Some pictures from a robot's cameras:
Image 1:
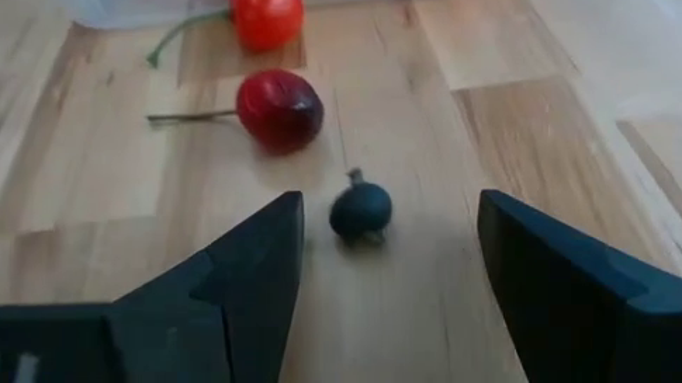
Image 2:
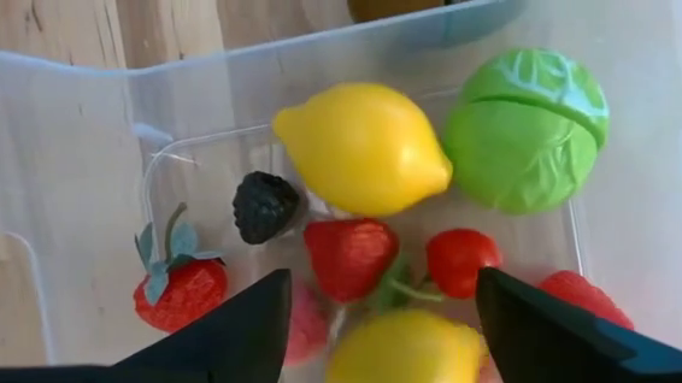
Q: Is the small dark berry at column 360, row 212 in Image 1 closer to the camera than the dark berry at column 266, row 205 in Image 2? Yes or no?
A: yes
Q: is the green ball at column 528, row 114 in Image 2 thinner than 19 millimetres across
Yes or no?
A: no
